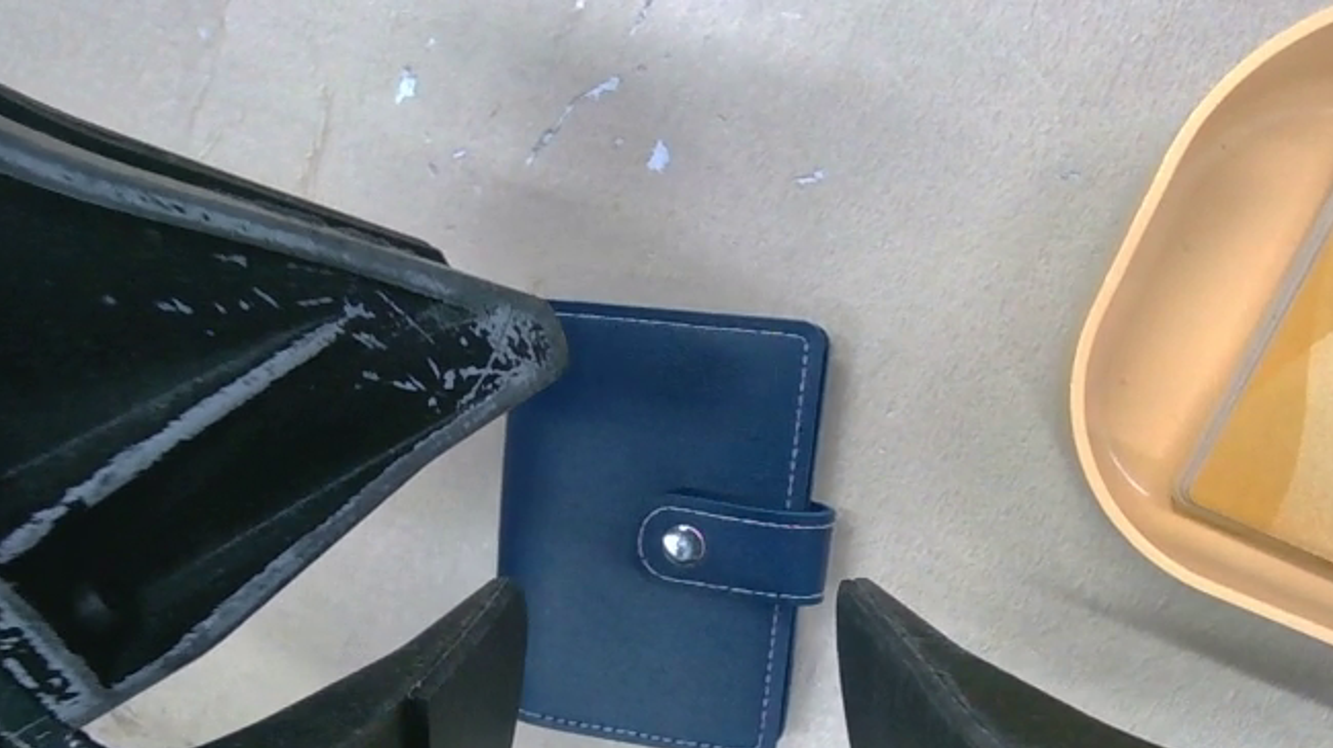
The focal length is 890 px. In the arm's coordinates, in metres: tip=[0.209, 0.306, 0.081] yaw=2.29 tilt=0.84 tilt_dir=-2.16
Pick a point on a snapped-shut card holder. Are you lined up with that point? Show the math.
Snapped-shut card holder: at (663, 537)
Spot straight below the gripper: (746, 553)
Error right in the image ≈ -0.019 m
Error up in the image ≈ 0.002 m
Image right, in the arm's axes = (cos(yaw), sin(yaw)) = (cos(2.29), sin(2.29)) = (-0.659, 0.752)
Image up, in the arm's axes = (-sin(yaw), cos(yaw)) = (-0.752, -0.659)
Move = error right · image right + error up · image up = -0.019 · (-0.659, 0.752) + 0.002 · (-0.752, -0.659) = (0.011, -0.016) m
New position = tip + move = (0.209, 0.306) + (0.011, -0.016) = (0.220, 0.290) m
Length of the move = √(0.011² + (-0.016)²) = 0.019 m
Lined up (within 0.02 m)? 0.019 < 0.02, so yes
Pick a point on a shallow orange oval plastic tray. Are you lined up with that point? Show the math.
Shallow orange oval plastic tray: at (1262, 148)
Spot straight below the gripper: (746, 553)
Error right in the image ≈ 0.101 m
Error up in the image ≈ 0.084 m
Image right, in the arm's axes = (cos(yaw), sin(yaw)) = (cos(2.29), sin(2.29)) = (-0.659, 0.752)
Image up, in the arm's axes = (-sin(yaw), cos(yaw)) = (-0.752, -0.659)
Move = error right · image right + error up · image up = 0.101 · (-0.659, 0.752) + 0.084 · (-0.752, -0.659) = (-0.130, 0.021) m
New position = tip + move = (0.209, 0.306) + (-0.130, 0.021) = (0.079, 0.327) m
Length of the move = √((-0.130)² + 0.021²) = 0.132 m
Lined up (within 0.02 m)? 0.132 ≥ 0.02, so no
